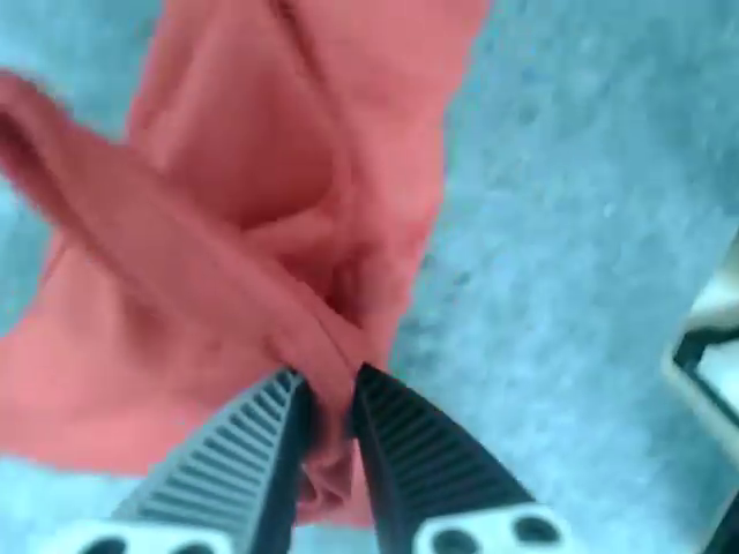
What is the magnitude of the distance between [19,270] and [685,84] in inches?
9.35

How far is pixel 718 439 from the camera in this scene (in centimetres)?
20.6

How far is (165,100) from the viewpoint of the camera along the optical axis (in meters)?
0.145

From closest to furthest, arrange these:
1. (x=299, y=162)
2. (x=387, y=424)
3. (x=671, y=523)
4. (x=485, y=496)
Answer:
(x=485, y=496), (x=387, y=424), (x=299, y=162), (x=671, y=523)

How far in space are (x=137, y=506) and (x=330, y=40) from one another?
120 millimetres

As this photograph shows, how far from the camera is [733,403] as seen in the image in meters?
0.191

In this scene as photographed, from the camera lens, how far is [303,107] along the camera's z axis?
0.146m

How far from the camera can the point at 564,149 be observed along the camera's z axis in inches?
6.79

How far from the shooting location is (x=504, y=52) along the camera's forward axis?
0.536ft

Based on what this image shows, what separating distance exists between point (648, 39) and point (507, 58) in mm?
43

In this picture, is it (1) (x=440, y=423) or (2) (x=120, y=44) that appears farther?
(2) (x=120, y=44)

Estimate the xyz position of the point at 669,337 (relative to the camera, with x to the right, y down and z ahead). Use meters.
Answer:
(0.111, 0.022, 0.193)

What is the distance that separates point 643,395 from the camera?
0.201m

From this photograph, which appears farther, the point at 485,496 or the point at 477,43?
the point at 477,43

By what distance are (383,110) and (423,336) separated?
0.279ft

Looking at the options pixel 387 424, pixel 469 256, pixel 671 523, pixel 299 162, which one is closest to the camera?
pixel 387 424

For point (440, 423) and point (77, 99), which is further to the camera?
point (77, 99)

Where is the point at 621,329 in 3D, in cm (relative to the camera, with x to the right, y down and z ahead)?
(9.4, 1.9, 19.2)

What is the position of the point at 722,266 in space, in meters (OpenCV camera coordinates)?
(0.124, -0.004, 0.183)

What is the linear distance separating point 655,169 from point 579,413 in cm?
9.5

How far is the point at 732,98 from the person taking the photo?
16.6cm

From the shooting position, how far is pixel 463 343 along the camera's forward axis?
19.6 centimetres
